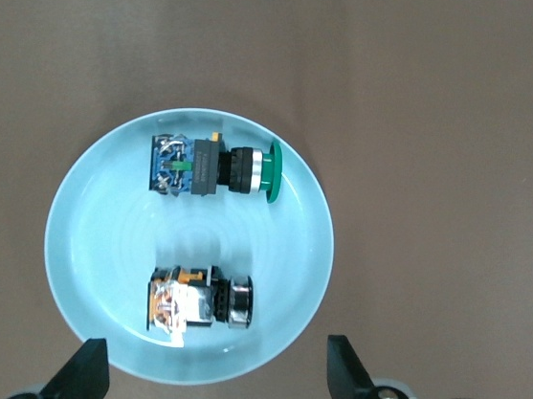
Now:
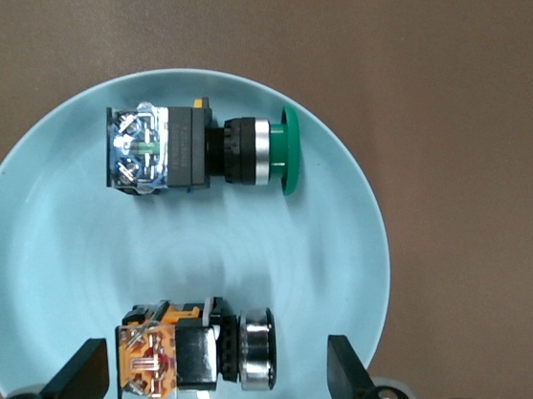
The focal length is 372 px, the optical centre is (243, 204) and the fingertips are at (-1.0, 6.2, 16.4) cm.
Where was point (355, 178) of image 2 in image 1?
[317, 196]
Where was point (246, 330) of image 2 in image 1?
[234, 290]
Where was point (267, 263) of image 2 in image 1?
[250, 245]
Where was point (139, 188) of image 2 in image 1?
[170, 193]
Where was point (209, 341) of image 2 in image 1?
[210, 296]
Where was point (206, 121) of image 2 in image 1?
[219, 149]
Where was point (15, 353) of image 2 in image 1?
[73, 296]
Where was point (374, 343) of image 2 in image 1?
[317, 304]
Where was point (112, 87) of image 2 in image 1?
[154, 117]
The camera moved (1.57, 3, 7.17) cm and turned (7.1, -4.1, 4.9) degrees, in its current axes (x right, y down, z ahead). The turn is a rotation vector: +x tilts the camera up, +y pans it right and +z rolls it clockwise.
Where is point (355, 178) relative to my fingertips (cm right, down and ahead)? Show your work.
Match in image 1: (317, 196)
Lens distortion: small
With the camera's turn undone = (317, 196) rotated by (-7.1, 4.1, -4.9) degrees = (346, 235)
Parallax in y = 235 - 178 = 57 px
Pixels from centre = 235 - 204 = 31 px
Depth = (focal length * move down - pixels from centre * move ahead) / parallax = (372 * 3 - 31 * 7.17) / 57 = (1116 - 222.27) / 57 = 893.73 / 57 = 15.7 cm
Right of the camera = (x - centre x) * depth / focal length = (355 - 243) * 15.7 / 372 = 4.7 cm
Down from the camera = (y - centre y) * depth / focal length = (178 - 204) * 15.7 / 372 = -1.1 cm
Offset = (right, down, depth) - fingertips = (4.7, -1.1, 15.7) - (-1.0, 6.2, 16.4) = (5.7, -7.3, -0.7) cm
If I closed now, would that point be between the fingertips? no
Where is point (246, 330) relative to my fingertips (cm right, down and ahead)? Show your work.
Match in image 1: (234, 290)
Lens distortion: small
With the camera's turn undone = (234, 290) rotated by (-7.1, 4.1, -4.9) degrees = (271, 340)
Parallax in x = 271 - 246 = 25 px
Pixels from centre = 271 - 243 = 28 px
Depth = (focal length * move right - pixels from centre * move ahead) / parallax = (372 * 1.57 - 28 * 7.17) / 25 = (584.04 - 200.76) / 25 = 383.28 / 25 = 15.3 cm
Right of the camera = (x - centre x) * depth / focal length = (246 - 243) * 15.3 / 372 = 0.1 cm
Down from the camera = (y - centre y) * depth / focal length = (330 - 204) * 15.3 / 372 = 5.2 cm
Offset = (right, down, depth) - fingertips = (0.1, 5.2, 15.3) - (-1.0, 6.2, 16.4) = (1.1, -1.0, -1.1) cm
If I closed now, would that point be between the fingertips? maybe
